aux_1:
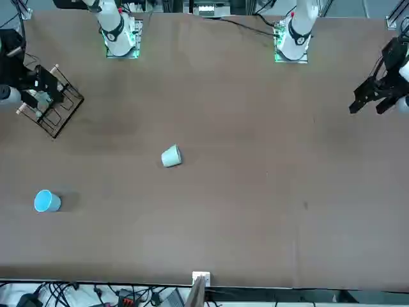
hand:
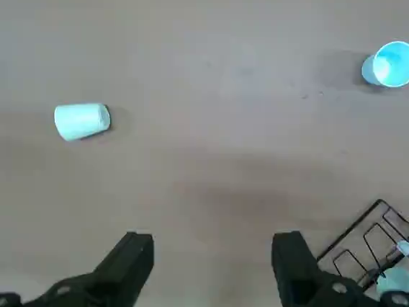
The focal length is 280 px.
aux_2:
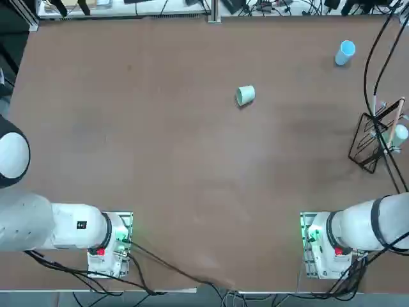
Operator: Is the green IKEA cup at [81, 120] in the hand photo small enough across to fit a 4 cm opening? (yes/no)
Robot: no
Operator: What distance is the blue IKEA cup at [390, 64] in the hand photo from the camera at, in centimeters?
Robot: 53.1 cm
